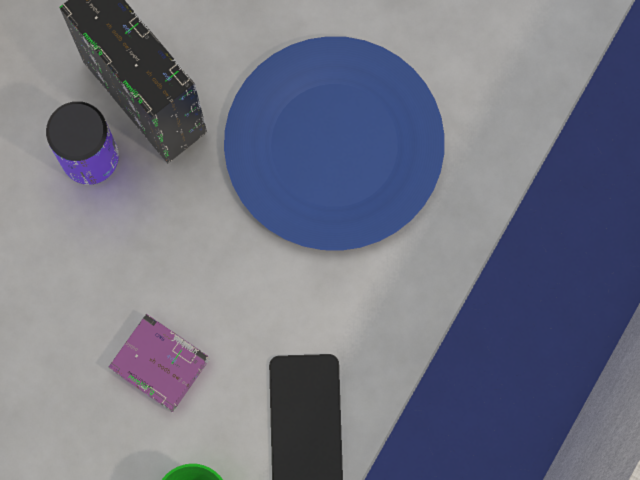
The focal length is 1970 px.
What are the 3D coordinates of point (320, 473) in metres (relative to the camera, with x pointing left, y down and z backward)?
(-0.001, 0.255, -2.153)

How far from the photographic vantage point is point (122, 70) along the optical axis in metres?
2.040

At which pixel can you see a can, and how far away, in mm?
(82, 142), 2110 mm

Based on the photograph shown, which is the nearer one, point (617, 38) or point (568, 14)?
point (568, 14)

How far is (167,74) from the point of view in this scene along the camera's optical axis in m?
2.039

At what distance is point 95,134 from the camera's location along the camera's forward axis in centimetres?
211.2

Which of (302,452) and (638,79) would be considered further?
(638,79)

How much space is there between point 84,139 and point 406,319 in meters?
0.408

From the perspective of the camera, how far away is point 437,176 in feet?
7.246

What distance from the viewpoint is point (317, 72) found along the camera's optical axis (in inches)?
88.24

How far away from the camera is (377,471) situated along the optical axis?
2826 millimetres

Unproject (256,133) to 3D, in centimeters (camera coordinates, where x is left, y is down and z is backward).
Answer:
(7.2, -12.0, -222.7)

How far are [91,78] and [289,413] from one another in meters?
0.446

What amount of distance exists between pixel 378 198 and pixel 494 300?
0.699m

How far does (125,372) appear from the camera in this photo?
2.156 m

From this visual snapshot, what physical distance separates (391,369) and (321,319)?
0.096 metres

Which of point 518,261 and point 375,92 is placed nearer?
point 375,92

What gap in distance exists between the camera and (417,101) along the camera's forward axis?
2.229m
